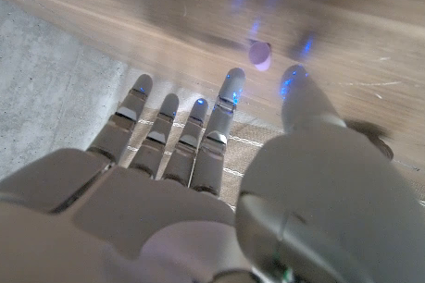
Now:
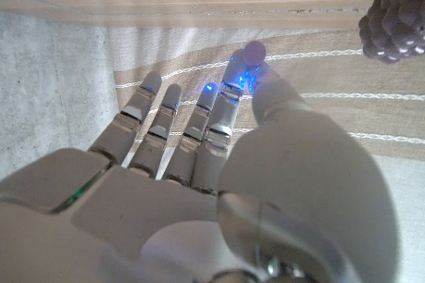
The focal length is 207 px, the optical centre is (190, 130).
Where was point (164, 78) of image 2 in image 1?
hidden
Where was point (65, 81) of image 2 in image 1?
[72, 94]
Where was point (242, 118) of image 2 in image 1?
hidden
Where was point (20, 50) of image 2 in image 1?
[46, 55]
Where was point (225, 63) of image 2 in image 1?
hidden
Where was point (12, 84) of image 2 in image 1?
[24, 79]
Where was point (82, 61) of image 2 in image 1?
[95, 83]
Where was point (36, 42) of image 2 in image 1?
[63, 53]
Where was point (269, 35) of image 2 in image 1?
[261, 126]
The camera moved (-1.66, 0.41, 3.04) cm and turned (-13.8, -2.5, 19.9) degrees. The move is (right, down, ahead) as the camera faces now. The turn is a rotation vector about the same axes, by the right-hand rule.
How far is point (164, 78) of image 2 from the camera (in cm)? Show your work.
Same point in image 1: hidden, so can't triangulate
Estimated depth ~ 74.9 cm
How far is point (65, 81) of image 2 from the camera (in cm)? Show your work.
Same point in image 1: (72, 94)
Lens distortion: small
Without the rotation = (72, 94) rotated by (13.8, 2.5, -19.9) degrees = (64, 85)
Disparity in y = 85 - 81 = 4 px, too small to triangulate
Estimated depth ~ 68.9 cm
